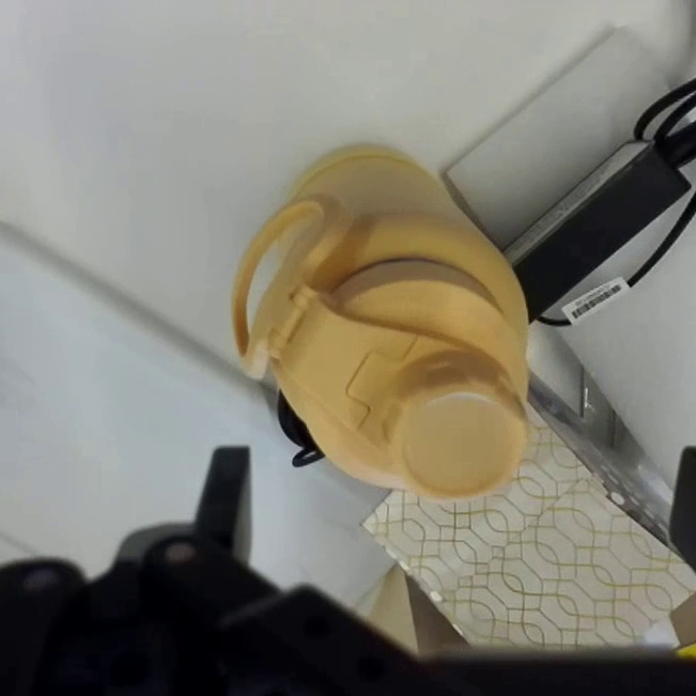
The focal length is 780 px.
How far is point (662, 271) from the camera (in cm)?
42.1
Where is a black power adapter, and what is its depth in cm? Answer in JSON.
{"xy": [596, 231], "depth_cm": 37.8}
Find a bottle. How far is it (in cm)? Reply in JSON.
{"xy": [392, 310], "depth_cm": 22.3}
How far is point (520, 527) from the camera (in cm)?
38.3
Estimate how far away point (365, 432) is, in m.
0.225
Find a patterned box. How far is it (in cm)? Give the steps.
Pixel: (531, 557)
Endpoints: (462, 637), (608, 494)
Span in pixels = √((608 − 462)² + (637 − 494)²) = 204 px
True span ≈ 10.3 cm
Distance from the camera = focal length × true span ÷ span in pixels = 780 × 10.3 ÷ 204 = 39.4 cm
